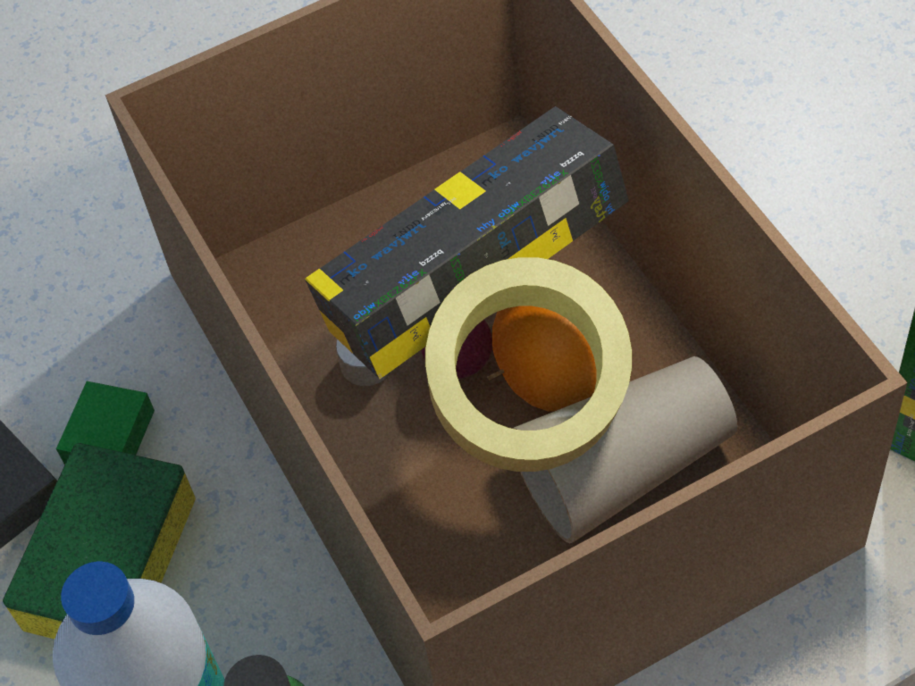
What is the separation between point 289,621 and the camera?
0.966 meters

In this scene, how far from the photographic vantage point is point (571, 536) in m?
0.946

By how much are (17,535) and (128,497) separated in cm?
8.3

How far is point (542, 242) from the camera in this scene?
0.936 meters

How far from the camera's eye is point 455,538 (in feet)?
3.224

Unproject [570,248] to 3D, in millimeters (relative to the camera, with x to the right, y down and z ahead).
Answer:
(71, -59, 1089)

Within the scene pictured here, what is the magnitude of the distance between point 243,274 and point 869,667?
0.450 meters

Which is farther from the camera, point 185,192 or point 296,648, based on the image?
point 185,192

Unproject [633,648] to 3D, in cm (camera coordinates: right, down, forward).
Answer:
(9.2, 15.9, 90.2)

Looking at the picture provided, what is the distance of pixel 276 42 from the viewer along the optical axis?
99.2 cm

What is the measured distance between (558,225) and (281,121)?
0.205m

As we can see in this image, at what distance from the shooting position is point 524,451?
34.53 inches

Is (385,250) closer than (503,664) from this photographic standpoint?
No

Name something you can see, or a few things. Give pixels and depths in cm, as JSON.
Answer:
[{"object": "block", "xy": [107, 420], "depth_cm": 102.4}, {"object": "sponge", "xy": [99, 525], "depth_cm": 96.5}]

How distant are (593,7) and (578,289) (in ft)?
1.231

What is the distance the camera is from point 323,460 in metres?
0.824

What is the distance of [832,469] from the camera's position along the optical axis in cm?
85.6

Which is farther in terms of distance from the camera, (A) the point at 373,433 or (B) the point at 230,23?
(B) the point at 230,23
